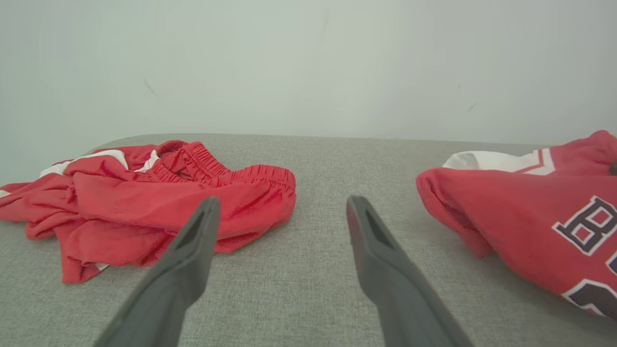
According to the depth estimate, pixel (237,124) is 61cm from the camera.
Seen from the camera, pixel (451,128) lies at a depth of 61cm.
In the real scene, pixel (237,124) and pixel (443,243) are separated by 46cm, point to point.
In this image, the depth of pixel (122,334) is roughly 6cm.
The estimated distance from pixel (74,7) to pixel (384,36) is 53cm.
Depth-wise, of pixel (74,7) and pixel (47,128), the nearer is pixel (74,7).
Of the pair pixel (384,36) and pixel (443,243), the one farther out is pixel (384,36).
